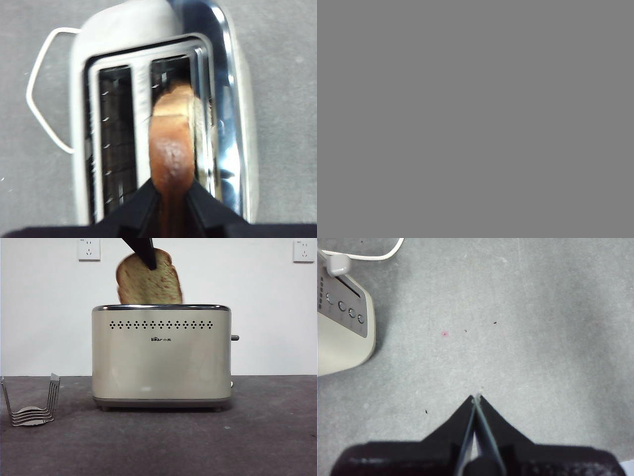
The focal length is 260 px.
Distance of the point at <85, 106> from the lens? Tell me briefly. About 24.1 cm.
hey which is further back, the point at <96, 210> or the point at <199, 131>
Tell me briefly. It's the point at <96, 210>.
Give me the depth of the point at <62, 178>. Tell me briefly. It's about 48.5 cm away.
